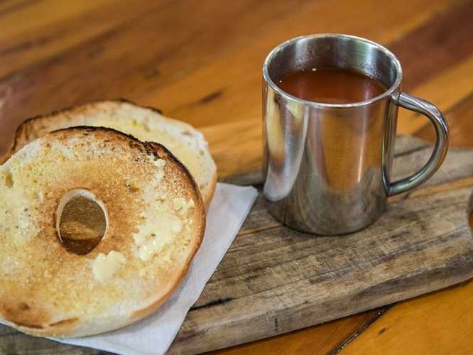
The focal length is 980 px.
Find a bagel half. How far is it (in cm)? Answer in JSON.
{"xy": [99, 274], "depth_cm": 47.3}
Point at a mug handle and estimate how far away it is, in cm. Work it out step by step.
Location: (437, 147)
Edge pixels: (417, 186), (428, 101)
Size in pixels = sqrt((428 - 417)**2 + (186 - 101)**2) = 86 px
Actual size ~ 4.5 cm
Distance = focal length * actual size / size in pixels = 980 * 4.5 / 86 = 51.3 cm
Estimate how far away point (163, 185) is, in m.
0.504
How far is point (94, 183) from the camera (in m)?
0.501
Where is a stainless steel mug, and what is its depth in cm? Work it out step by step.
Location: (336, 138)
Edge pixels: (329, 234), (344, 35)
Size in pixels = sqrt((344 - 329)**2 + (234 - 35)**2) = 200 px
Actual size ~ 10.5 cm
Distance = focal length * actual size / size in pixels = 980 * 10.5 / 200 = 51.5 cm
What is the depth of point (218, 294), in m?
0.495
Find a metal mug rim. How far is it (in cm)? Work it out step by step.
Location: (329, 104)
Edge pixels: (263, 69), (400, 76)
Size in pixels = sqrt((400 - 263)**2 + (76 - 69)**2) = 137 px
Actual size ~ 7.0 cm
Distance = focal length * actual size / size in pixels = 980 * 7.0 / 137 = 50.1 cm
